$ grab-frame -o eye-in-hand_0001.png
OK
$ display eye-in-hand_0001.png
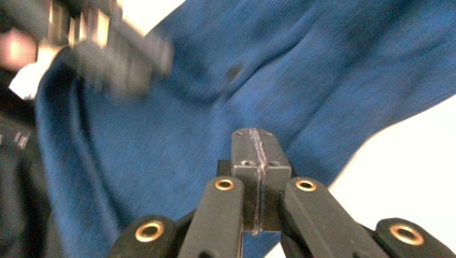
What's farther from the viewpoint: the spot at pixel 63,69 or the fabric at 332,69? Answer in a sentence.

Between the spot at pixel 63,69 and the fabric at 332,69, the object deeper in the scene is the spot at pixel 63,69.

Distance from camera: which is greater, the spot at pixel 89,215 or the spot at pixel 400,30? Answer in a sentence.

Between the spot at pixel 89,215 and the spot at pixel 400,30, the one lying at greater depth is the spot at pixel 89,215.

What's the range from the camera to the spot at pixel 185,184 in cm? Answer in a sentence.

The depth of the spot at pixel 185,184 is 16.9cm.

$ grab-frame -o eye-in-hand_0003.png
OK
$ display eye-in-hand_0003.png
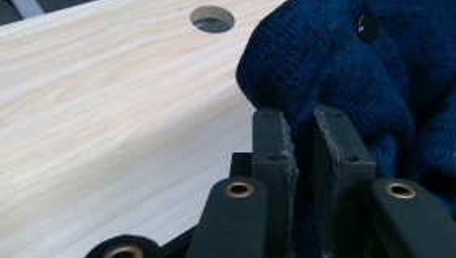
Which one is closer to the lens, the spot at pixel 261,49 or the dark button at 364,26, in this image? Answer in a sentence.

Of the spot at pixel 261,49 and the dark button at 364,26, the camera is closer to the spot at pixel 261,49.

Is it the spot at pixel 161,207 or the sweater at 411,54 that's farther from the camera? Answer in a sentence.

Between the spot at pixel 161,207 and the sweater at 411,54, the object deeper in the scene is the spot at pixel 161,207.

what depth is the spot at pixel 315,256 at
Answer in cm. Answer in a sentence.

Measured from the camera, the spot at pixel 315,256 is 10.3cm away.

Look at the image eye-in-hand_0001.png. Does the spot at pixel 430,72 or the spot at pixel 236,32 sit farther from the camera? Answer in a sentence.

Of the spot at pixel 430,72 and the spot at pixel 236,32, the one sitting further away is the spot at pixel 236,32.

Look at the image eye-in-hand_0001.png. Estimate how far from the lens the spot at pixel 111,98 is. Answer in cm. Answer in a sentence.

The camera is separated from the spot at pixel 111,98 by 21.8cm.

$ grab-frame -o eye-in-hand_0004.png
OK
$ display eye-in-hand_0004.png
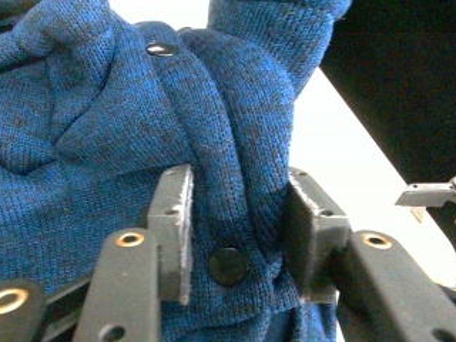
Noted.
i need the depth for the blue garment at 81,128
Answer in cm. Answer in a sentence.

From the lens, the blue garment at 81,128 is about 12.3cm away.

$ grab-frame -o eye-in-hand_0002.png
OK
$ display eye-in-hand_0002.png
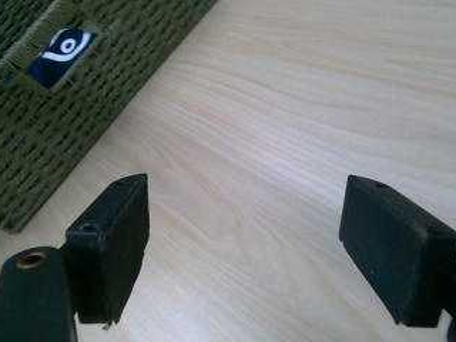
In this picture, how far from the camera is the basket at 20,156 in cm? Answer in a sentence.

The basket at 20,156 is at a depth of 30.1cm.

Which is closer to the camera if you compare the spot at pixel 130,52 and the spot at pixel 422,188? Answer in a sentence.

Comparing the spot at pixel 130,52 and the spot at pixel 422,188, the smaller distance from the camera belongs to the spot at pixel 422,188.

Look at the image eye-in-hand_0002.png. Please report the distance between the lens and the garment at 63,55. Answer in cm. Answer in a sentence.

The image puts the garment at 63,55 at a depth of 37.1cm.

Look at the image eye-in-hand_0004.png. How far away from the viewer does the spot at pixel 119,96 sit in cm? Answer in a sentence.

The image puts the spot at pixel 119,96 at a depth of 12.0cm.

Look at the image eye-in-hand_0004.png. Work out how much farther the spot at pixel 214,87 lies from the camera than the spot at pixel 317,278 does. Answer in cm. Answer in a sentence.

Measured from the camera, the spot at pixel 214,87 sits behind the spot at pixel 317,278 by 2.7cm.

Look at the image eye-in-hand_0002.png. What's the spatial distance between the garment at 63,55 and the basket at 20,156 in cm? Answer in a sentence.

The distance of the garment at 63,55 from the basket at 20,156 is about 14.6cm.

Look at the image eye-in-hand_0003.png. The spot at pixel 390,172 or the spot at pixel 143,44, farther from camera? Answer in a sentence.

Given the spot at pixel 390,172 and the spot at pixel 143,44, the farther one from the lens is the spot at pixel 143,44.

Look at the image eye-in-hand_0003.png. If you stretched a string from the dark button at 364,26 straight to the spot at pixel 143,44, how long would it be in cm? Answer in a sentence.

A straight line from the dark button at 364,26 to the spot at pixel 143,44 would be 27.3cm long.

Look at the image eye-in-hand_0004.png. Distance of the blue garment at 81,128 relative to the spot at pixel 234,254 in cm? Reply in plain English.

Straight-line distance, the spot at pixel 234,254 to the blue garment at 81,128: 7.9cm.

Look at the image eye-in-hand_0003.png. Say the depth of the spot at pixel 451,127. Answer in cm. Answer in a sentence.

Relative to the camera, the spot at pixel 451,127 sits at a depth of 13.2cm.

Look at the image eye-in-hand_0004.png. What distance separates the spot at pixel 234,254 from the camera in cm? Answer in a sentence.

The z-distance from the camera to the spot at pixel 234,254 is 10.1cm.

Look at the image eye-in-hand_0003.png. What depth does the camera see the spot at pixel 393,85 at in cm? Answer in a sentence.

Relative to the camera, the spot at pixel 393,85 sits at a depth of 13.1cm.

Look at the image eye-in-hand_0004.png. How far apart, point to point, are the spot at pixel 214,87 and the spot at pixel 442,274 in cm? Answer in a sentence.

Taking depth into account, the spot at pixel 214,87 and the spot at pixel 442,274 are 39.8cm apart.

